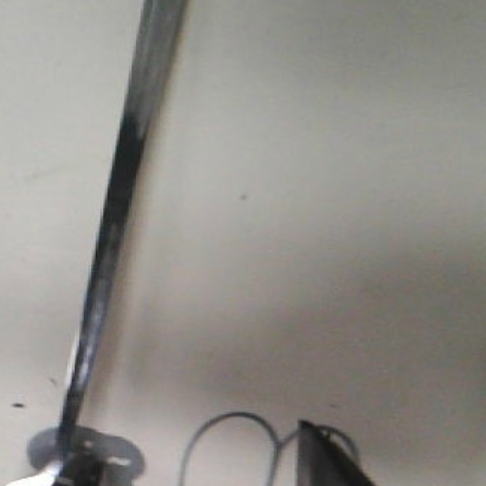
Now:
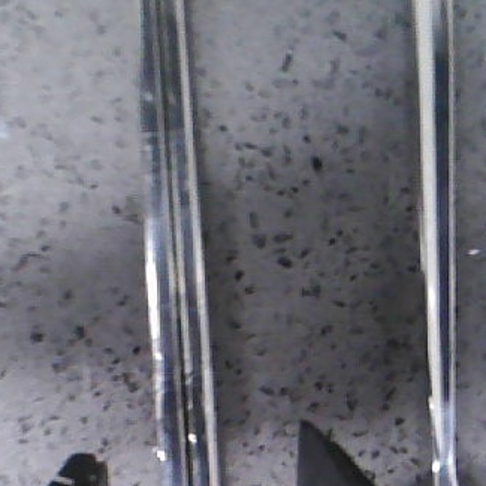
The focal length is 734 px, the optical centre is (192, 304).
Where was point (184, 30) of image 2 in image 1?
out of view
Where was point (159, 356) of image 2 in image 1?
out of view
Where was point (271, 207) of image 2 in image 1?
out of view
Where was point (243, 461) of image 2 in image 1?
out of view
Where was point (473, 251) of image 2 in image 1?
out of view
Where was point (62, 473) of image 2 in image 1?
on the gripper
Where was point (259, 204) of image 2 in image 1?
out of view
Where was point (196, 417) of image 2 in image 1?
out of view
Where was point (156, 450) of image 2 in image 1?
out of view
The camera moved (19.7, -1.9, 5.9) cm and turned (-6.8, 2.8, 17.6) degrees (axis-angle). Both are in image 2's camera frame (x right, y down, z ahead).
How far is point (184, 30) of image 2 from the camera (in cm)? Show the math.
Match in image 1: out of view, so can't triangulate
Estimated depth ~ 14.1 cm
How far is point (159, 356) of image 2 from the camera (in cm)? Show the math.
Match in image 1: out of view, so can't triangulate
Estimated depth ~ 15.4 cm
